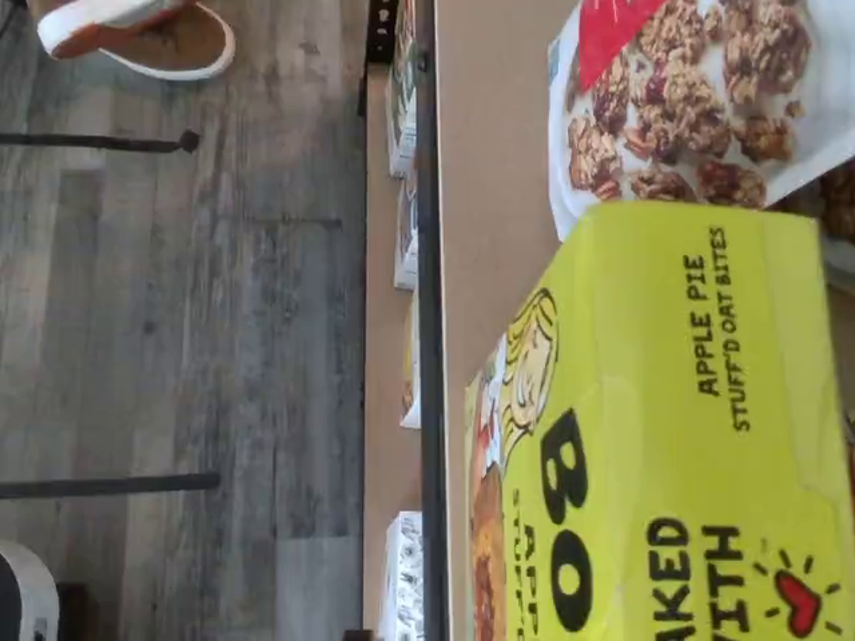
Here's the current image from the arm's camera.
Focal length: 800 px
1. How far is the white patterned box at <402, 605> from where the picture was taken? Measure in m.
0.721
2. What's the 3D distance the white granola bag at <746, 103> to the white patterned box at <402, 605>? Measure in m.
0.592
